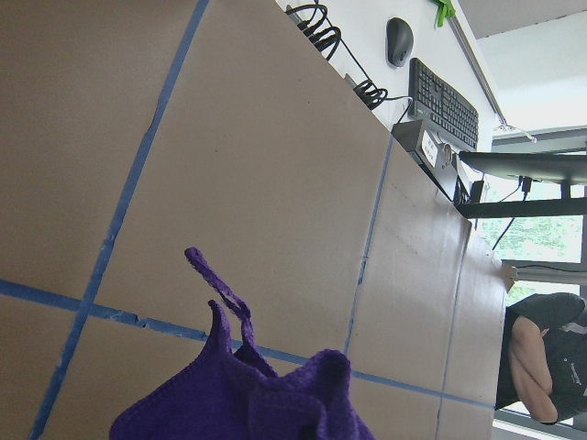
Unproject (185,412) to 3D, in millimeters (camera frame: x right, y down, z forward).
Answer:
(-47, 83, 186)

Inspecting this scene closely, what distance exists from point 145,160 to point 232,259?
14.3 centimetres

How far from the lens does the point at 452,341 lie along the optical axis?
0.960 metres

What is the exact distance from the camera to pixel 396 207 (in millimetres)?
757

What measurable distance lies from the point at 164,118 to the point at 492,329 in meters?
1.108

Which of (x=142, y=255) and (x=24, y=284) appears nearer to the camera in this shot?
(x=24, y=284)

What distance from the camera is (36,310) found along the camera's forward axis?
321 millimetres

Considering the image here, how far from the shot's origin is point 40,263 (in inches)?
12.73

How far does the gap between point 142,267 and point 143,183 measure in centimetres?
7.6

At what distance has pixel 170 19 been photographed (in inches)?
16.12

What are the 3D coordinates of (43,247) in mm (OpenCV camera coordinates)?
(-191, 19, 325)

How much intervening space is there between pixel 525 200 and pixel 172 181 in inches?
38.08

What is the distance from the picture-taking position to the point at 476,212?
1.093 meters

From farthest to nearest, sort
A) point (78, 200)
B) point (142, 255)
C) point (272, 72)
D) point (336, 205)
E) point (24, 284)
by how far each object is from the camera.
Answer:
point (336, 205) → point (272, 72) → point (142, 255) → point (78, 200) → point (24, 284)

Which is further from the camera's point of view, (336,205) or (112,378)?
(336,205)

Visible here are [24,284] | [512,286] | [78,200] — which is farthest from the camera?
[512,286]

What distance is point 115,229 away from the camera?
368 millimetres

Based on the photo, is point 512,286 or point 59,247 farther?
point 512,286

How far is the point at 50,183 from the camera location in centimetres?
32.9

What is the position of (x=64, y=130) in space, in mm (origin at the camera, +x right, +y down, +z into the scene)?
(-181, -73, 337)

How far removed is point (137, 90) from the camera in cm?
38.3

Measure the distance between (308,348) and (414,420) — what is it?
384 millimetres

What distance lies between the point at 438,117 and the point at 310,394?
3.532 ft
